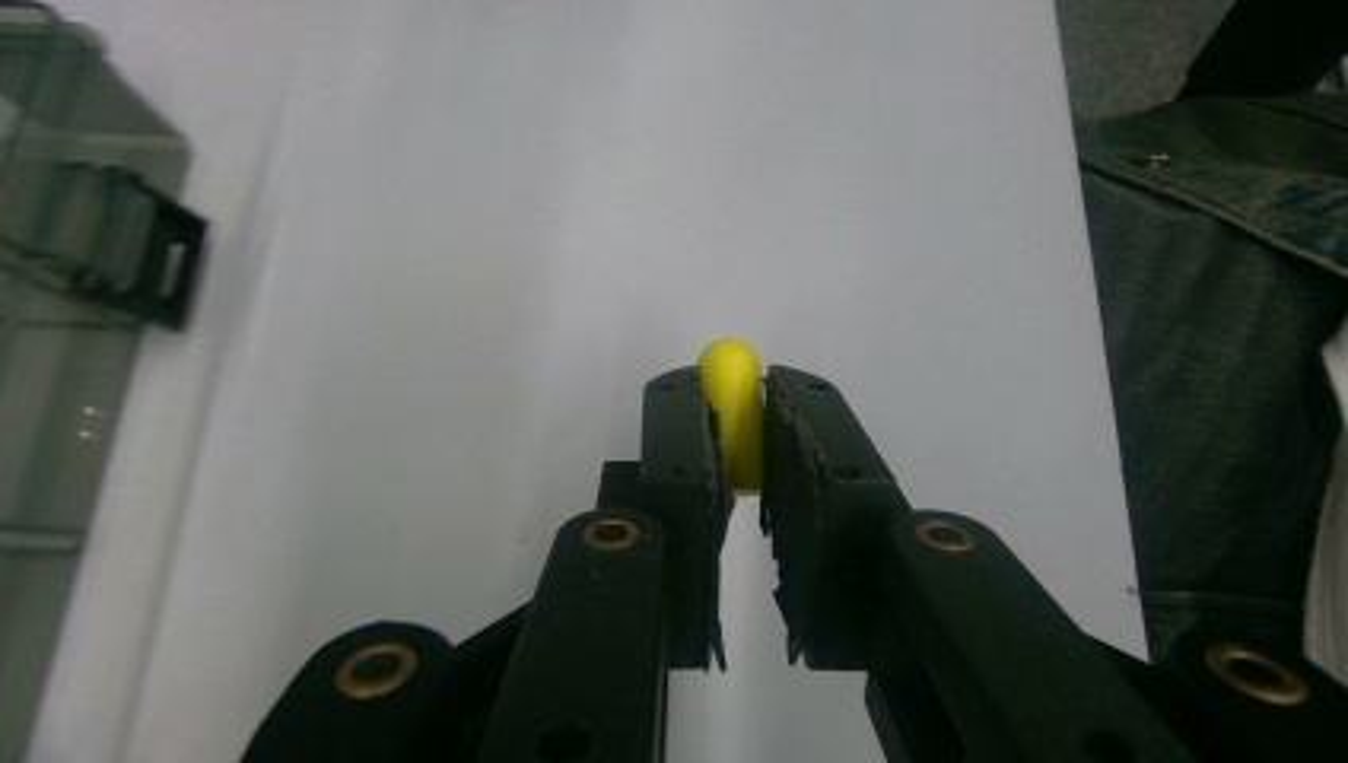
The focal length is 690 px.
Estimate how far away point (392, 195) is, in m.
0.17
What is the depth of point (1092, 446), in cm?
15.6
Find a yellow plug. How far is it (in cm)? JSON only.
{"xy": [732, 370], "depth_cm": 8.9}
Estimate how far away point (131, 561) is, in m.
0.14
